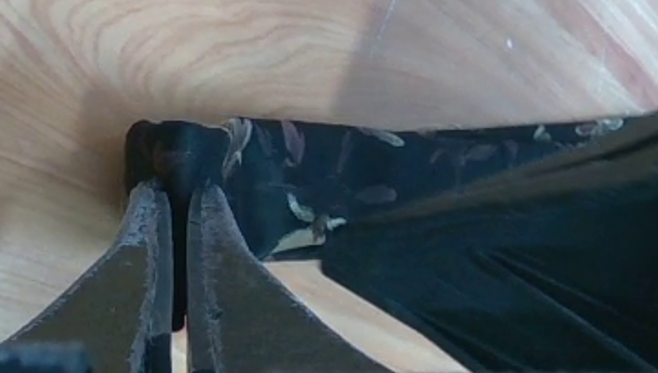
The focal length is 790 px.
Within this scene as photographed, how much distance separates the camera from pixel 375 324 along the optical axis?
10.21 inches

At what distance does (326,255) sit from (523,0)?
0.495 feet

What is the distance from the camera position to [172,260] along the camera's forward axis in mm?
107

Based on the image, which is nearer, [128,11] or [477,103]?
[128,11]

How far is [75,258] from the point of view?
173mm

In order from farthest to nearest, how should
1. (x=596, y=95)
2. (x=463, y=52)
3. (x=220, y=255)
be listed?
(x=596, y=95) → (x=463, y=52) → (x=220, y=255)

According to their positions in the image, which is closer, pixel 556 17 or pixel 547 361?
pixel 547 361

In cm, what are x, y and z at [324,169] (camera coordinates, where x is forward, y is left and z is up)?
(20.6, 0.2, 0.5)

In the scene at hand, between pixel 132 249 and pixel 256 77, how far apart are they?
10.5cm

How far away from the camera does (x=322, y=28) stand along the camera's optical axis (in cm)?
22.0

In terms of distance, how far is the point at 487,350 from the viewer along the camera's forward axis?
0.609ft

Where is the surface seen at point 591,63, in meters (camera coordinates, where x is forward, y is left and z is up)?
(0.340, -0.104, 0.051)

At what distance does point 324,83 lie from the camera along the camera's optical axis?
8.83 inches

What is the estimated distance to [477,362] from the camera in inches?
7.38

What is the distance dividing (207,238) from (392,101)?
143mm

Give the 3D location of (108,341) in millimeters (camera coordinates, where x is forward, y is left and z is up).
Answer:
(78, 22, -16)

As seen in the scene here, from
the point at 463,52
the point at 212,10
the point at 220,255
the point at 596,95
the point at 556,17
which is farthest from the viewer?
the point at 596,95

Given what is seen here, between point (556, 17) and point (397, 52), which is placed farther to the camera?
point (556, 17)

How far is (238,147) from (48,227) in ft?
0.153

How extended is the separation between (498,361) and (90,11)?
4.62 inches

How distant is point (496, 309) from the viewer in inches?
7.13

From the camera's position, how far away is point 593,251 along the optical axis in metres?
0.169

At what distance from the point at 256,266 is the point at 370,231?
0.275 ft
